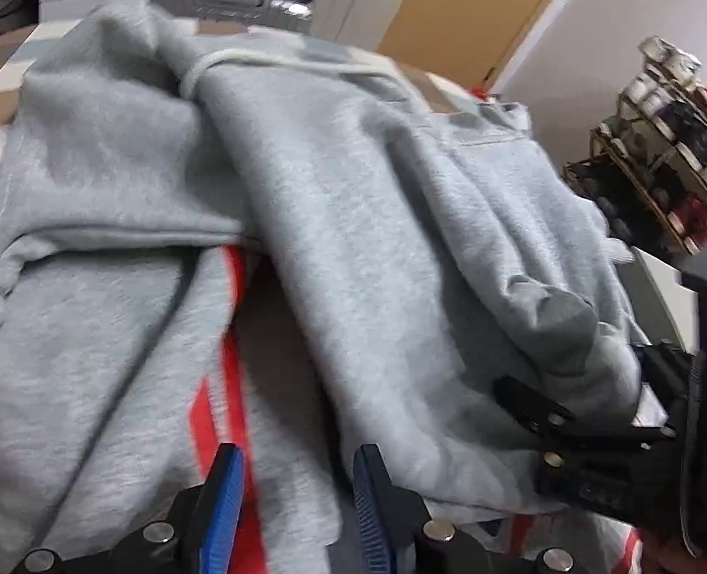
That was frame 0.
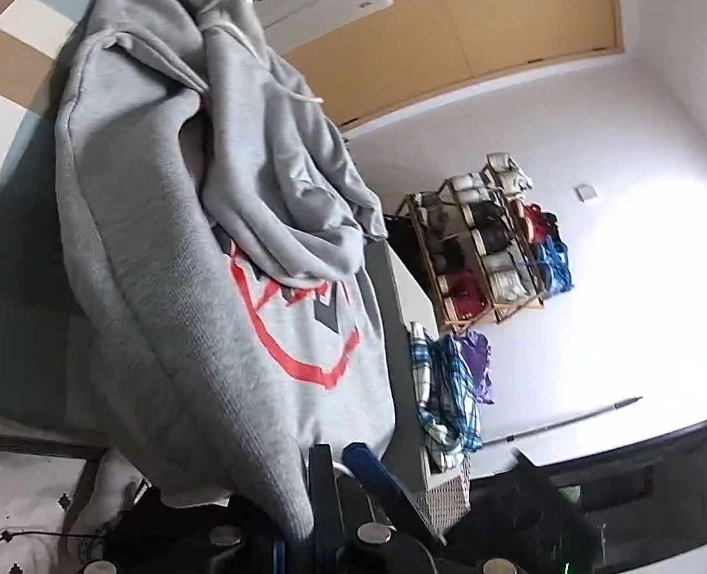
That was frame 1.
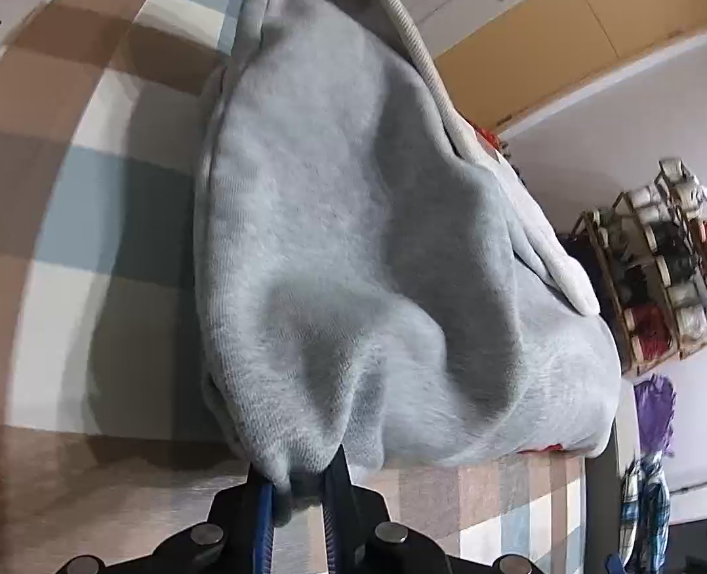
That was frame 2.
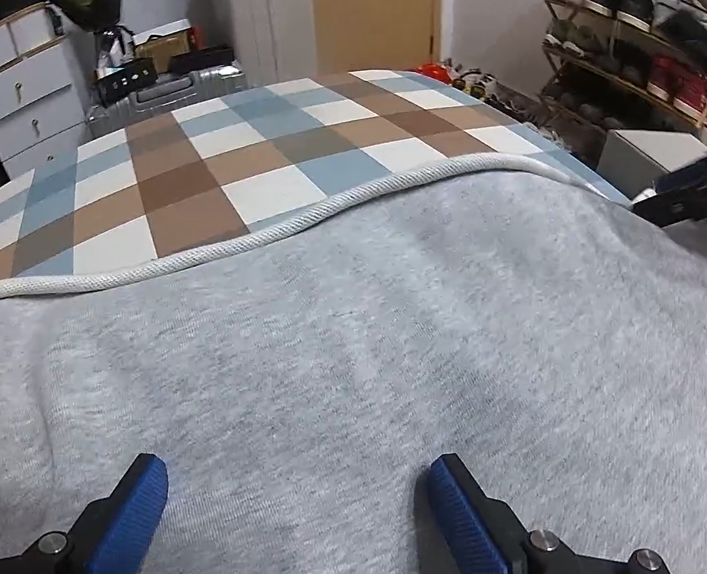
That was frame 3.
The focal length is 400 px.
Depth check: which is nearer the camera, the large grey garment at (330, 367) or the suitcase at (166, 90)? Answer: large grey garment
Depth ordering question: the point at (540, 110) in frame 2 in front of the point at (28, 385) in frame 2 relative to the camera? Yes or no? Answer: No
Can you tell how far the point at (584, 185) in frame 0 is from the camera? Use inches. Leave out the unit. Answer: 52.5
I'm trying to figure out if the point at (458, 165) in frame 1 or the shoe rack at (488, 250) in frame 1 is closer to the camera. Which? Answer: shoe rack at (488, 250) in frame 1
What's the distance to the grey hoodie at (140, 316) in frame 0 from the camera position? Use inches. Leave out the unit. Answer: 5.6
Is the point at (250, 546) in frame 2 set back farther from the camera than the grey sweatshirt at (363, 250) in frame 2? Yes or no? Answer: No
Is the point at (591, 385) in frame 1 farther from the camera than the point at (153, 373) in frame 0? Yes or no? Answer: Yes
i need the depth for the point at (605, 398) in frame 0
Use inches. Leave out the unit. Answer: 6.8
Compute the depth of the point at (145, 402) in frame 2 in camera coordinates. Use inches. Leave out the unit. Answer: 5.0
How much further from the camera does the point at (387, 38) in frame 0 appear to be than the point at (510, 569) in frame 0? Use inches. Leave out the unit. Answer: 62.8
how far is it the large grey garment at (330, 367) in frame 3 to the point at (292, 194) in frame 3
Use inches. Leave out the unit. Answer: 7.5
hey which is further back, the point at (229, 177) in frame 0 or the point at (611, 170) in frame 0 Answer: point at (611, 170) in frame 0
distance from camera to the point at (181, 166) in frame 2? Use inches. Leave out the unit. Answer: 6.9
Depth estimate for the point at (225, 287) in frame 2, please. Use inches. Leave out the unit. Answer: 4.8
